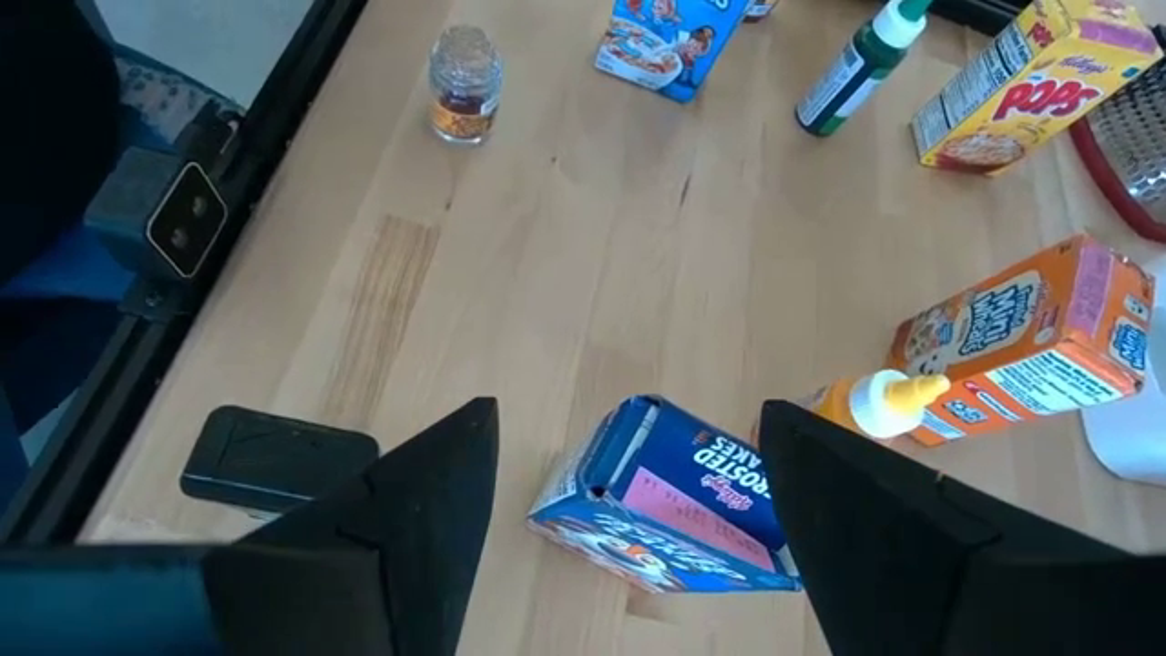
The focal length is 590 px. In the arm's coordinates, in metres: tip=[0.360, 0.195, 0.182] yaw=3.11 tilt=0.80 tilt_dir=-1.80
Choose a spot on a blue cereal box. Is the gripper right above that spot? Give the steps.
Blue cereal box: at (684, 492)
Spot straight below the gripper: (518, 527)
Gap right in the picture ~ 0.039 m
Gap up in the picture ~ 0.000 m
Picture right, in the arm's axes = (cos(yaw), sin(yaw)) = (cos(3.11), sin(3.11)) = (-1.000, 0.032)
Picture up, in the arm's axes = (-sin(yaw), cos(yaw)) = (-0.032, -1.000)
Move = gap right * picture right + gap up * picture up = 0.039 * (-1.000, 0.032) + 0.000 * (-0.032, -1.000) = (-0.039, 0.001) m
Goal = tip + move = (0.360, 0.195) + (-0.039, 0.001) = (0.321, 0.196) m
Distance to move = sqrt((-0.039)**2 + 0.001**2) = 0.039 m
Lined up (within 0.02 m)? 0.039 >= 0.02, so no
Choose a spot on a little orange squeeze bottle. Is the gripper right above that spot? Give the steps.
Little orange squeeze bottle: at (895, 396)
Spot straight below the gripper: (518, 527)
Gap right in the picture ~ 0.144 m
Gap up in the picture ~ 0.046 m
Picture right, in the arm's axes = (cos(yaw), sin(yaw)) = (cos(3.11), sin(3.11)) = (-1.000, 0.032)
Picture up, in the arm's axes = (-sin(yaw), cos(yaw)) = (-0.032, -1.000)
Move = gap right * picture right + gap up * picture up = 0.144 * (-1.000, 0.032) + 0.046 * (-0.032, -1.000) = (-0.145, -0.041) m
Goal = tip + move = (0.360, 0.195) + (-0.145, -0.041) = (0.215, 0.154) m
Distance to move = sqrt((-0.145)**2 + (-0.041)**2) = 0.151 m
Lined up (within 0.02 m)? 0.151 >= 0.02, so no
